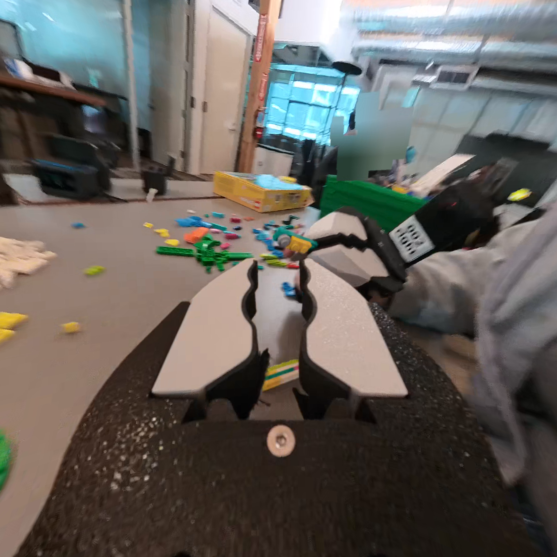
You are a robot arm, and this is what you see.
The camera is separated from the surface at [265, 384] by 7.1 inches.
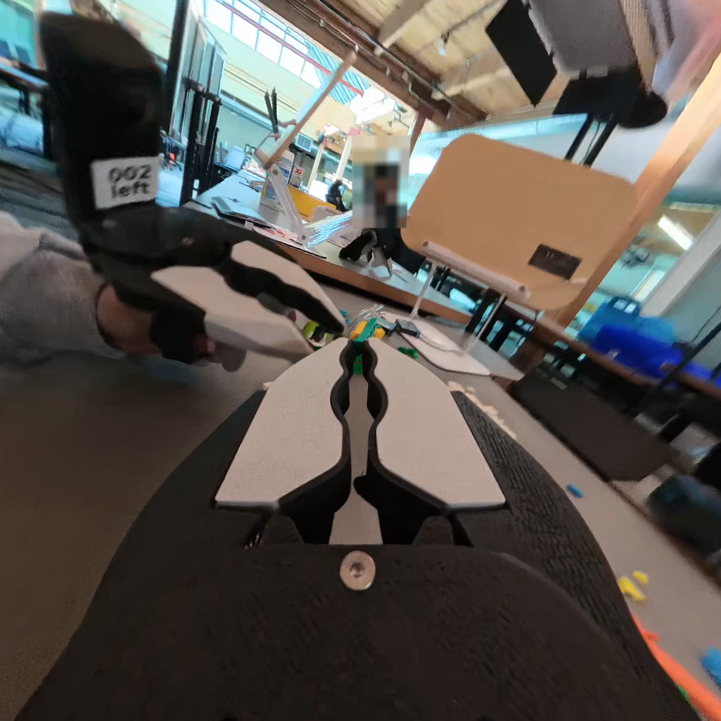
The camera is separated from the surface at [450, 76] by 195.8 inches.
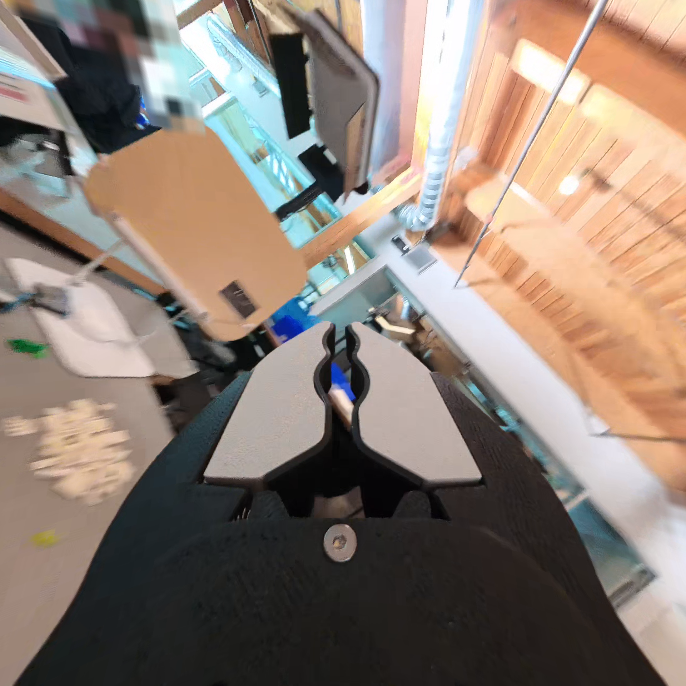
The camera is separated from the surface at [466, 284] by 159.3 inches.
